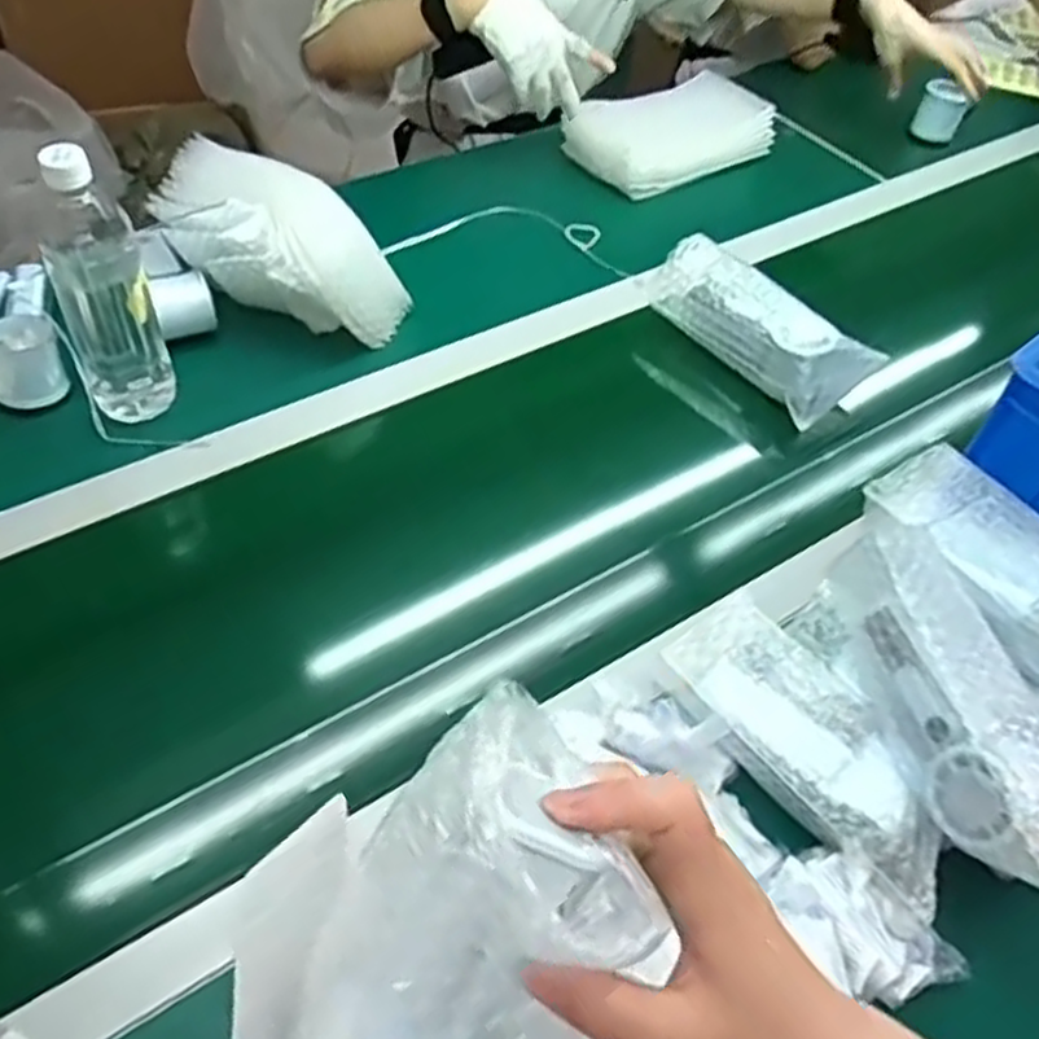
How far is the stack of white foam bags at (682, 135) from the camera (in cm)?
107.6
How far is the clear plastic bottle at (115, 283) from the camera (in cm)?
71.8
